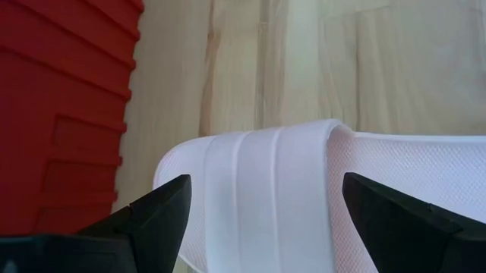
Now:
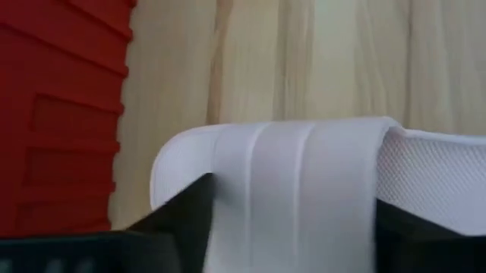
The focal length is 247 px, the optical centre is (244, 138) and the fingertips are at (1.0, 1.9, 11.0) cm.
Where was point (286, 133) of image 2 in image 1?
[262, 139]
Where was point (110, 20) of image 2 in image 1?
[117, 53]
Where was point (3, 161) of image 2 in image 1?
[28, 170]
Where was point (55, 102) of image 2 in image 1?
[71, 122]
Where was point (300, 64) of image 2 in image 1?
[275, 87]
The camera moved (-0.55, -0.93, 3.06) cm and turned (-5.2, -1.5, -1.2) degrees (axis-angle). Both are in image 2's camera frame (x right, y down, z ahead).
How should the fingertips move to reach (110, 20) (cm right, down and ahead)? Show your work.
In image 1: (117, 53)
Lens distortion: small
Corrected for the turn = (117, 53) rotated by (5.2, 1.5, 1.2) degrees = (123, 26)
Disparity in x = 123 - 110 = 13 px
Pixels from centre = 123 - 244 = -121 px
Depth = (focal length * move right - pixels from centre * move ahead) / disparity = (247 * (-0.55) - (-121) * 3.06) / 13 = (-135.85 - (-370.26)) / 13 = 234.41 / 13 = 18.0 cm
Right of the camera ~ -9.9 cm
Down from the camera ~ -8.7 cm
Offset = (right, down, depth) - fingertips = (-9.9, -8.7, 18.0) - (1.0, 1.9, 11.0) = (-10.9, -10.6, 7.0) cm
Between the fingers? no
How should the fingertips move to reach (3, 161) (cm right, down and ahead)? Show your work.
In image 1: (28, 170)
Lens distortion: small
Corrected for the turn = (28, 170) rotated by (5.2, 1.5, 1.2) degrees = (40, 143)
Disparity in x = 40 - 3 = 37 px
Pixels from centre = 40 - 244 = -204 px
Depth = (focal length * move right - pixels from centre * move ahead) / disparity = (247 * (-0.55) - (-204) * 3.06) / 37 = (-135.85 - (-624.24)) / 37 = 488.39 / 37 = 13.2 cm
Right of the camera ~ -13.1 cm
Down from the camera ~ 1.2 cm
Offset = (right, down, depth) - fingertips = (-13.1, 1.2, 13.2) - (1.0, 1.9, 11.0) = (-14.1, -0.7, 2.2) cm
Between the fingers? no
